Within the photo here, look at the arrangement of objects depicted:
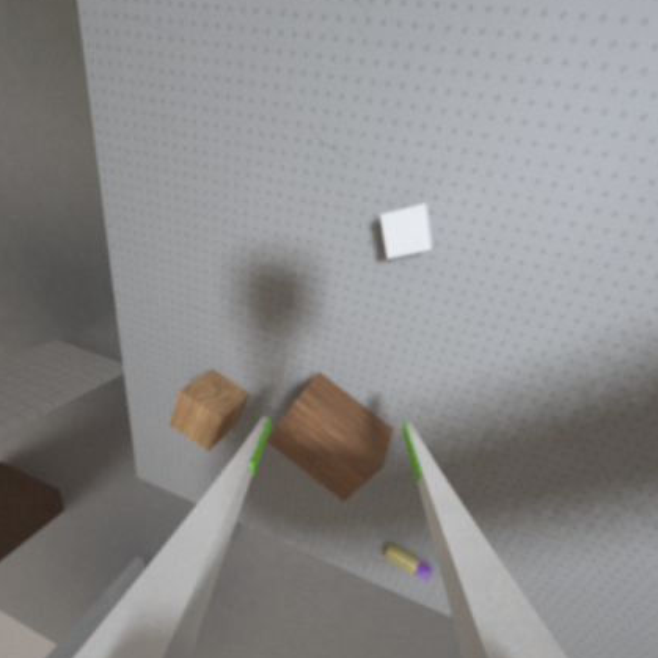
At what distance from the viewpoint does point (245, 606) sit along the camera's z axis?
1.872m

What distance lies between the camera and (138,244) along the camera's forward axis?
0.928ft

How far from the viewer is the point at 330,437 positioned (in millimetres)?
225

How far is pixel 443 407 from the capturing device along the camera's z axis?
0.241 metres

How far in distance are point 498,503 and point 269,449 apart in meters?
0.198

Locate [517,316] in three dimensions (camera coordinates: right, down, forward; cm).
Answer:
(11.5, -0.7, 20.6)

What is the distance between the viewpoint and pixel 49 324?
1.572m

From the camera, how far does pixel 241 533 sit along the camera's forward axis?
1.643 m

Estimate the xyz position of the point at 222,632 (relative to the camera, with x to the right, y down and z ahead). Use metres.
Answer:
(-0.687, 1.966, 2.070)

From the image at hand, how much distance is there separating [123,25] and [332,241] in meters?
0.185

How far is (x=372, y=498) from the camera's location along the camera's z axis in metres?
0.291

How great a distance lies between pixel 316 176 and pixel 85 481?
245.3cm

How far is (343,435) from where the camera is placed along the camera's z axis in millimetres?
223

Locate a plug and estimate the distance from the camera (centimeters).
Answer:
[407, 561], 28.6 centimeters

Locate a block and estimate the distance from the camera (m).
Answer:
(332, 437), 0.225 m

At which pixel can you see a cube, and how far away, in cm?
(407, 231), 18.9 cm
